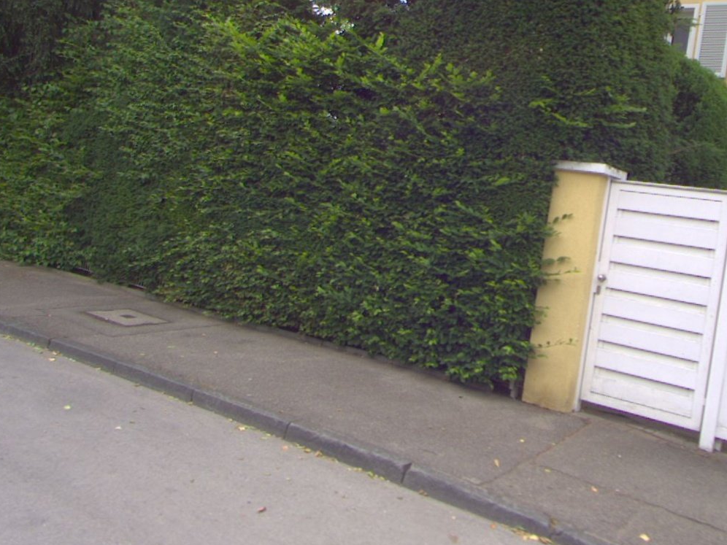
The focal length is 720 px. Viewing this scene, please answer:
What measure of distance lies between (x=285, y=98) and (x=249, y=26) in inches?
56.3

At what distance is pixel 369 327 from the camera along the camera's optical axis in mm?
6980

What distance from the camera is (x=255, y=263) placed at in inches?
318

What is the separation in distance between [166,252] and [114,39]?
127 inches

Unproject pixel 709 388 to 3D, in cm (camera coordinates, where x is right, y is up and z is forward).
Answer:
(265, -87, 524)

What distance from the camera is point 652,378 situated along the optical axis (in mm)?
5502

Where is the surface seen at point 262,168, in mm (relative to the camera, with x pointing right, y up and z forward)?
(-1047, 1074, 7946)

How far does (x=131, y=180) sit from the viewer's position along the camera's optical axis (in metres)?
9.47

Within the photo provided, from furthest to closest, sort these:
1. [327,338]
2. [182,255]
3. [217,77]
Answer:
1. [182,255]
2. [217,77]
3. [327,338]

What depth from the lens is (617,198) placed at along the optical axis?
5715mm

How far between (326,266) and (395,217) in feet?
3.03

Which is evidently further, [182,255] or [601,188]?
[182,255]

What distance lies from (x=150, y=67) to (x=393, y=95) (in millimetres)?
3815

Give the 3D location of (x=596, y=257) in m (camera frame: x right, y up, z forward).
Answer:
(1.92, 0.12, 5.74)

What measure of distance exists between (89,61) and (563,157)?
298 inches

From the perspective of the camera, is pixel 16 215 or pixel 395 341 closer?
pixel 395 341

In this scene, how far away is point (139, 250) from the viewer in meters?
9.27

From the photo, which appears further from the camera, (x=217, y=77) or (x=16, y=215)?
(x=16, y=215)

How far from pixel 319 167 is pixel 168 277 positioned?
275cm

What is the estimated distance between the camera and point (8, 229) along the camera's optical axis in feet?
37.7

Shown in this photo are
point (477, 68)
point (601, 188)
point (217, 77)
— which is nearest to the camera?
point (601, 188)

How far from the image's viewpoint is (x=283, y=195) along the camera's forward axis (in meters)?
7.78

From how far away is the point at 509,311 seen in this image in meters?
6.00
